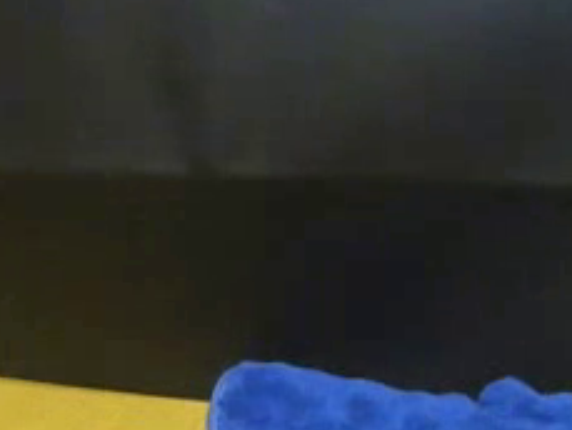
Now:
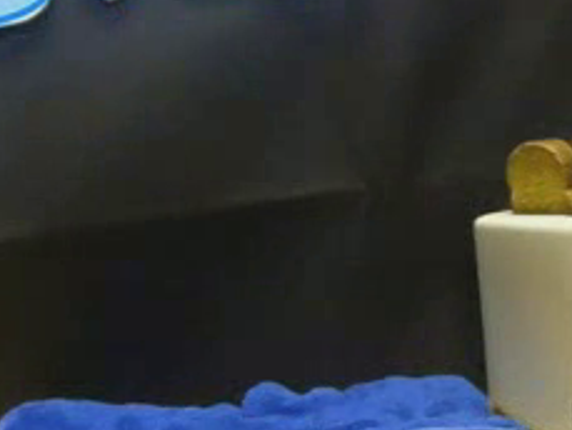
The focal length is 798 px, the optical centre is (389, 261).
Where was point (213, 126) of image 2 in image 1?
[507, 93]
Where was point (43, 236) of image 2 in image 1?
[294, 180]
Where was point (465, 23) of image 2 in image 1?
out of view
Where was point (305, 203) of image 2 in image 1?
out of view
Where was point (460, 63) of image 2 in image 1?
out of view
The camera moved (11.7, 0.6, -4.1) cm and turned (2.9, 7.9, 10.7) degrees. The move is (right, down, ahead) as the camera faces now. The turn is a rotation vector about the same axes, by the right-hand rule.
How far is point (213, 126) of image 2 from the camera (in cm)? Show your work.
In image 1: (507, 93)
Lens distortion: too large to triangulate
Depth ≈ 59.1 cm
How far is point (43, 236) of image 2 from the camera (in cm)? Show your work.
In image 1: (294, 180)
Lens distortion: too large to triangulate
Depth ≈ 57.3 cm
